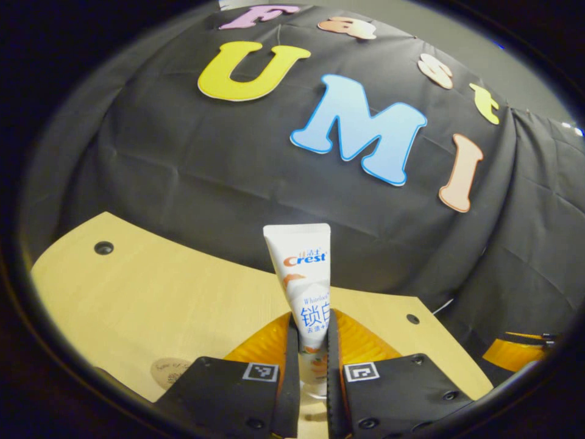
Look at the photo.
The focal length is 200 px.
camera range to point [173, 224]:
62.6cm
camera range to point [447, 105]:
49.6cm
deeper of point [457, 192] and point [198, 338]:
Point [457, 192]
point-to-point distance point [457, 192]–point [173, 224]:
114.8cm
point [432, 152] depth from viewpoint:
56.6cm
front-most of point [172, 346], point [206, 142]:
Point [172, 346]
